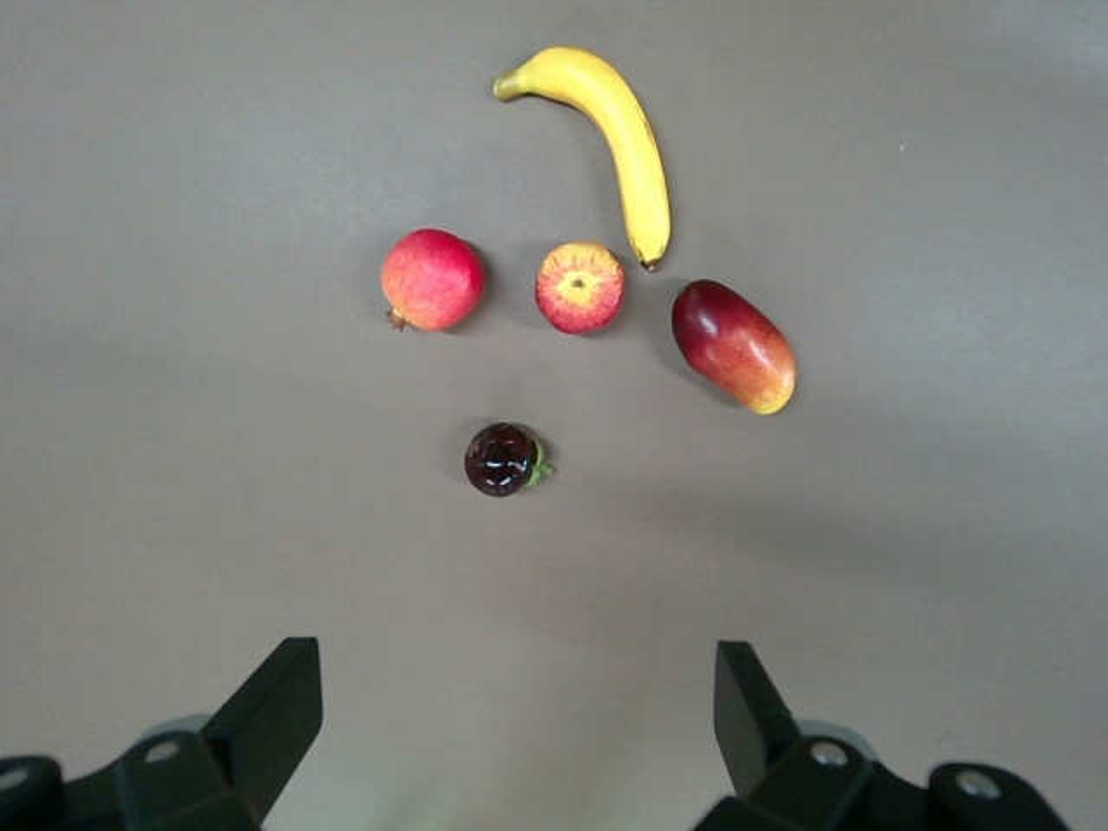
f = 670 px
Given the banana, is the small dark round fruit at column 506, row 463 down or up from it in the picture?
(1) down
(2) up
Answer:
(1)
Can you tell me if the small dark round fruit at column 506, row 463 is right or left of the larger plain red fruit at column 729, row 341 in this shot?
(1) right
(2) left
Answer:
(2)
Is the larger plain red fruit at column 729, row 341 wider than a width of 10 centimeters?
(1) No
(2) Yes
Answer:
(1)
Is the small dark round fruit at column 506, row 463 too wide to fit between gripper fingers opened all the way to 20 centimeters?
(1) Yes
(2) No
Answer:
(2)
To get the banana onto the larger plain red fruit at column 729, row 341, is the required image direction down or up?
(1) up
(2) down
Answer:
(2)
